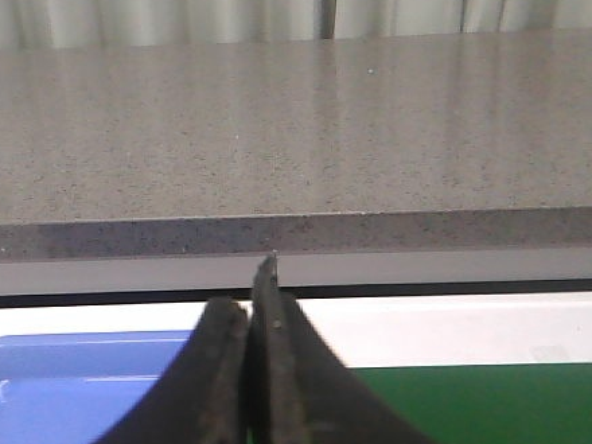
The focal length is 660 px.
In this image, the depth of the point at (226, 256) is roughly 0.607 metres.
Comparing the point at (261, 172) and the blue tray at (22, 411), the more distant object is the point at (261, 172).
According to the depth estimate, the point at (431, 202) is 0.603 metres from the camera.
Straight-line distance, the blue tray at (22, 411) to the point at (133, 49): 0.733 metres.
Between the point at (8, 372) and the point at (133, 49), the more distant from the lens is the point at (133, 49).
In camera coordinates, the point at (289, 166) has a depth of 0.674 metres.
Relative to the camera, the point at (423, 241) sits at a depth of 0.606 metres.
